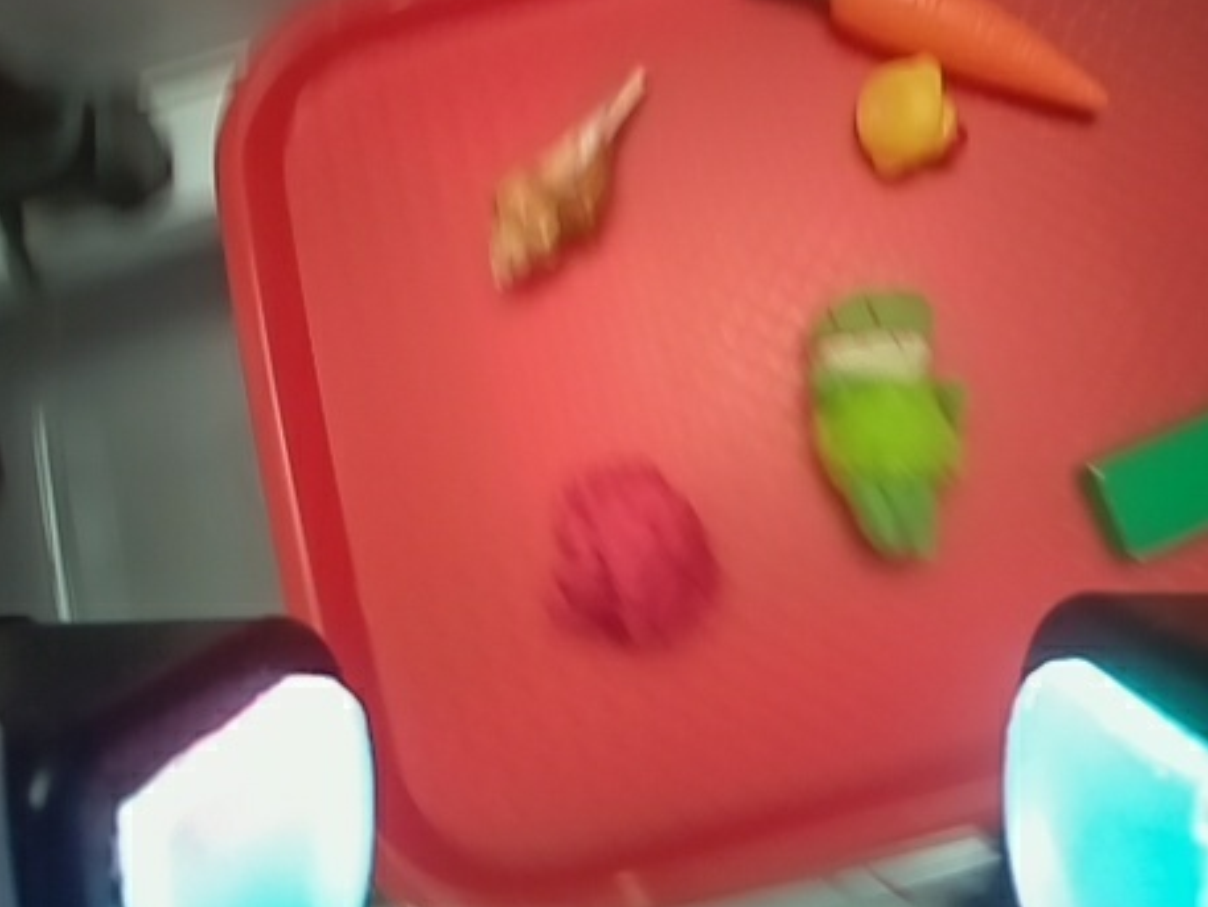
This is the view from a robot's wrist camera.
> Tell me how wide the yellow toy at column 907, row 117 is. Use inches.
1.2
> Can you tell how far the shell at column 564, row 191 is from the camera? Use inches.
11.1
